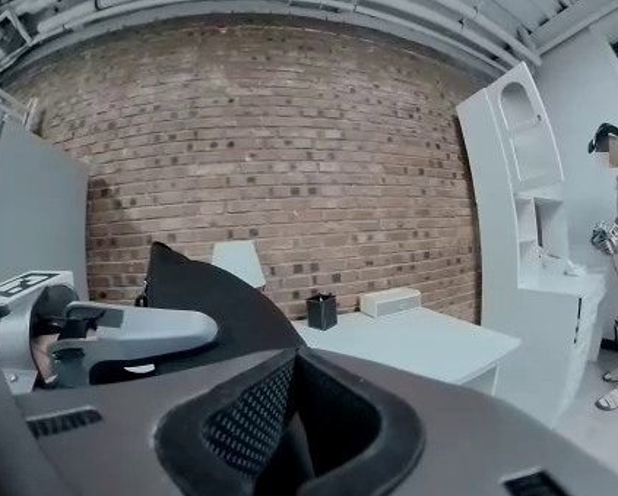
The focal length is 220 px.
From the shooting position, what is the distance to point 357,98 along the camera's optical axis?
1075mm

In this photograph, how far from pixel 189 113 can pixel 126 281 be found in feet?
2.79

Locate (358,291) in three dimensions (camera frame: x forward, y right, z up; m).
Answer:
(1.059, 0.243, -0.214)

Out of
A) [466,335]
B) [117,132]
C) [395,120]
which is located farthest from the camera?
[395,120]

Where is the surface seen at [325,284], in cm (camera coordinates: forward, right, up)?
(102.1, 7.5, -17.0)

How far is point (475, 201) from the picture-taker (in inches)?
49.56

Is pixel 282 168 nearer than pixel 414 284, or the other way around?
pixel 282 168

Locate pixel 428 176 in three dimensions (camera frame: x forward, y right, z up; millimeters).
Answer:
(1168, 699, 411)

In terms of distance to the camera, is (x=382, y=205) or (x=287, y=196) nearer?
(x=287, y=196)

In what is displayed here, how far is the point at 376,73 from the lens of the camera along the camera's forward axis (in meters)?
1.11

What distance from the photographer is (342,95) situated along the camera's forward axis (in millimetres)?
1055

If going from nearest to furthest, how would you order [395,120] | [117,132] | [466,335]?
[466,335], [117,132], [395,120]

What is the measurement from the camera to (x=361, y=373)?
0.09m

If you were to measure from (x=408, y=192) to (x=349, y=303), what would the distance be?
66.9 centimetres

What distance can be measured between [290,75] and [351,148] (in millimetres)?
525

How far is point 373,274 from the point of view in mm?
1077

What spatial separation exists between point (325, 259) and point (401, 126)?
891 millimetres

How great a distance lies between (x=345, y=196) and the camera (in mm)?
1048

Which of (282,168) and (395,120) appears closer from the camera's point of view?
(282,168)

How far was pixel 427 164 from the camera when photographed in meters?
1.17

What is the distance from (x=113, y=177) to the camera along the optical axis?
800 millimetres

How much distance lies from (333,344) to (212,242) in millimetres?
644

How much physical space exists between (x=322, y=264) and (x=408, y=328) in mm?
458
